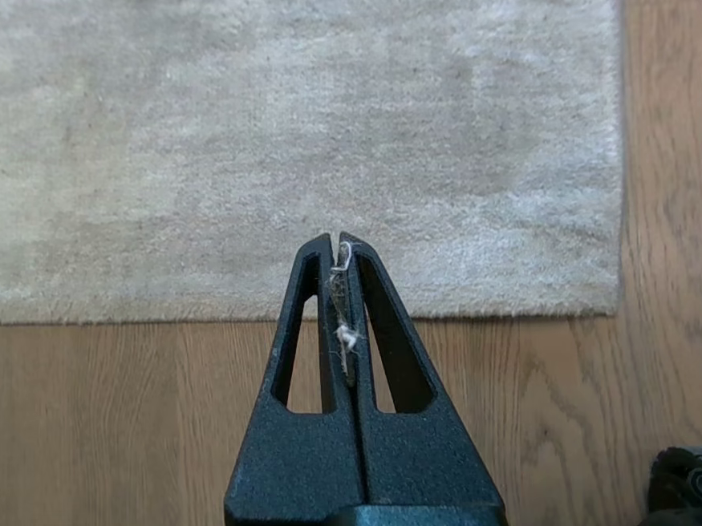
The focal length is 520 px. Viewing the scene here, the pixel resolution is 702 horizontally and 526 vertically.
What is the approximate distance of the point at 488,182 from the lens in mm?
594

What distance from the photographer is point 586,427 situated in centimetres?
58.8

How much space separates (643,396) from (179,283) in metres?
0.527

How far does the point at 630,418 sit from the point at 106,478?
1.961 feet

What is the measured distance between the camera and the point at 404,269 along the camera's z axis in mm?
584

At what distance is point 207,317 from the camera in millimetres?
585

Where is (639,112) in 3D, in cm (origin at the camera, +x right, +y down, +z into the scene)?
(31.1, -16.4, 61.0)

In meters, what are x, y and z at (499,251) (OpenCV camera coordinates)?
(0.157, -0.012, 0.580)

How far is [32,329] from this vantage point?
23.16 inches

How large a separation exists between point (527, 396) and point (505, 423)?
0.039m

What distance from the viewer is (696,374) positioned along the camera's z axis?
1.942 feet

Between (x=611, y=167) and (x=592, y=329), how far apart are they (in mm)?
177

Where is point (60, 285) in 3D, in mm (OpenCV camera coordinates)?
(-350, 27, 585)

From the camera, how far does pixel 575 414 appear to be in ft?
1.931

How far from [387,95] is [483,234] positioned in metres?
0.189

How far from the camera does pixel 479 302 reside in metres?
0.570

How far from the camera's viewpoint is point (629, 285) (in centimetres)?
59.8

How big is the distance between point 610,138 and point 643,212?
0.088m
